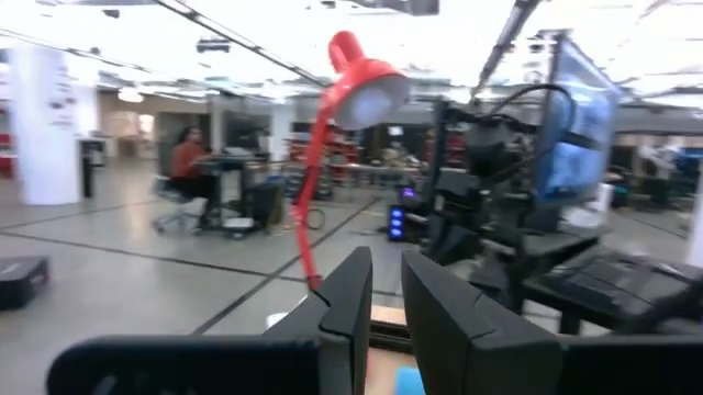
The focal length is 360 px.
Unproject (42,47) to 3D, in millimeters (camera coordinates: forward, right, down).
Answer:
(4282, -3795, -1862)

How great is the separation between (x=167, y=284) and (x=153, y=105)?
3.578 metres

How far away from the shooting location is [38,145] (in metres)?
4.405

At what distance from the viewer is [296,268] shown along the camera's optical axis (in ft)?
11.030

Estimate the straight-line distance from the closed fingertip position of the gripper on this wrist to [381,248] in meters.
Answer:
4.030

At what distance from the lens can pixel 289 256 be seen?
364.1 cm

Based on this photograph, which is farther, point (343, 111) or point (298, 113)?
point (298, 113)

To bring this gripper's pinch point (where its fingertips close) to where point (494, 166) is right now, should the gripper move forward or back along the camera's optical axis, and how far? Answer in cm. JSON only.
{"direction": "forward", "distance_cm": 40.0}

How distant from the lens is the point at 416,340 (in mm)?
90

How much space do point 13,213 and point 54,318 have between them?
9.945 ft

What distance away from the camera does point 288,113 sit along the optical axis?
582.6 cm

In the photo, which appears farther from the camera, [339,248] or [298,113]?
[298,113]

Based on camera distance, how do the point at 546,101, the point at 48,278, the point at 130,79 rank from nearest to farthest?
the point at 546,101 < the point at 48,278 < the point at 130,79

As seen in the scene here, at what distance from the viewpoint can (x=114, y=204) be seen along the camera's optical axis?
4966 mm

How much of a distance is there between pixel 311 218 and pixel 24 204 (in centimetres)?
371.6

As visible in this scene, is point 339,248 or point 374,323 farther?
point 339,248

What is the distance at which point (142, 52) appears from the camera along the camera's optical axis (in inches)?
197.94

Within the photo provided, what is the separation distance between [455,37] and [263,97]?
3.007m

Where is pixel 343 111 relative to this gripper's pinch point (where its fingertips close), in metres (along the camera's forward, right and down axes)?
(0.388, -0.026, -0.144)

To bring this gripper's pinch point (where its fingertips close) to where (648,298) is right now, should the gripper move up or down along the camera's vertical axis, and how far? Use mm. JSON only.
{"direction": "down", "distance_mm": 193}

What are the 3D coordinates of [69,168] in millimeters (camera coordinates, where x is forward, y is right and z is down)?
(4656, -3769, -429)

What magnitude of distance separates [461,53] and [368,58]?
16.242ft

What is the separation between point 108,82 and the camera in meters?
5.099

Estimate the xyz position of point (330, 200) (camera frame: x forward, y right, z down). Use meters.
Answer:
(6.285, -0.432, -0.010)

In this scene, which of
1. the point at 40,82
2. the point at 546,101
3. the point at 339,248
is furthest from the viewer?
the point at 40,82

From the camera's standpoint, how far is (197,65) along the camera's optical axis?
5422mm

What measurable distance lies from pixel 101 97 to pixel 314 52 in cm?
317.5
